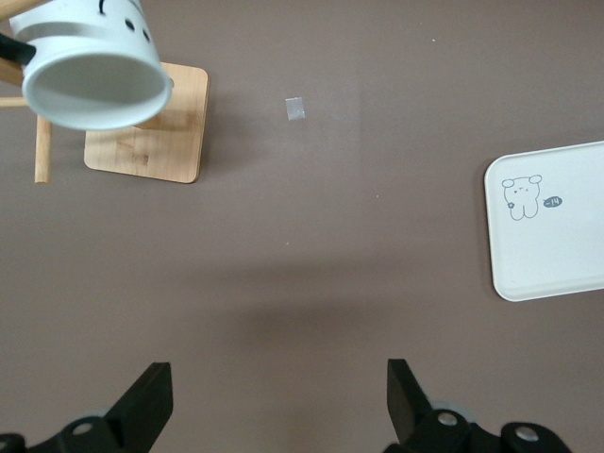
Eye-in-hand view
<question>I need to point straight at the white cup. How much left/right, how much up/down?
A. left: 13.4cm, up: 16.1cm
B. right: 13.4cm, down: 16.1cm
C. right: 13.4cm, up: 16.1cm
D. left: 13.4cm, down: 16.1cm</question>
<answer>A</answer>
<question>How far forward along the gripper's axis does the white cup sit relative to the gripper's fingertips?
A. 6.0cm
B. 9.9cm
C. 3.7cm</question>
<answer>B</answer>
